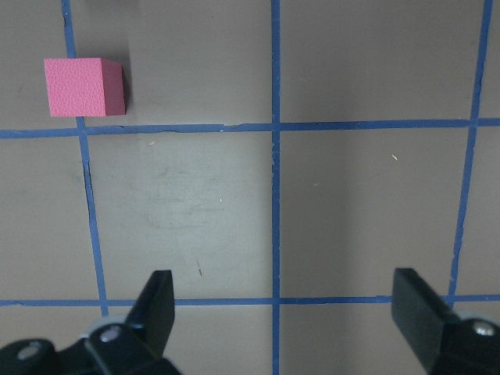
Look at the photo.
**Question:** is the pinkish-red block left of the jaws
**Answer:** yep

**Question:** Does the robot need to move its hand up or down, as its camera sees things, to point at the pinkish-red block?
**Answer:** up

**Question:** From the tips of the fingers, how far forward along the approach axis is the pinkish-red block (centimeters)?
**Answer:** 24 cm

